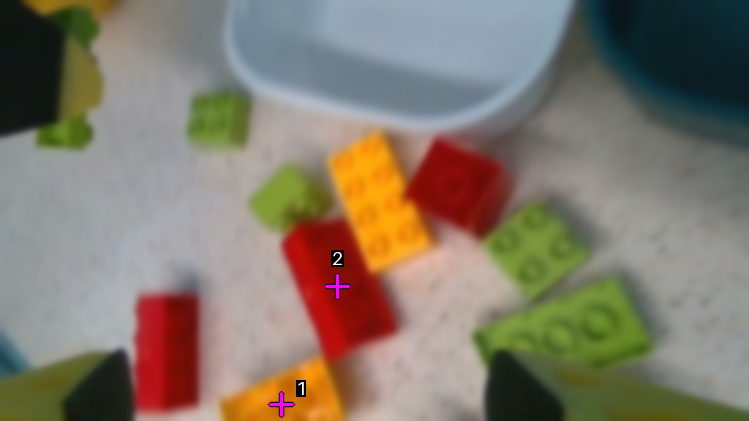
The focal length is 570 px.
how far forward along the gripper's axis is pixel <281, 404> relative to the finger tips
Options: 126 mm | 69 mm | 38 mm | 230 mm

126 mm

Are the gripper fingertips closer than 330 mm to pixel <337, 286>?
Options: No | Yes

Yes

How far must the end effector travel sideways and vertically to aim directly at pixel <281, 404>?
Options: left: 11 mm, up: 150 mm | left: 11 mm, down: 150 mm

left: 11 mm, down: 150 mm

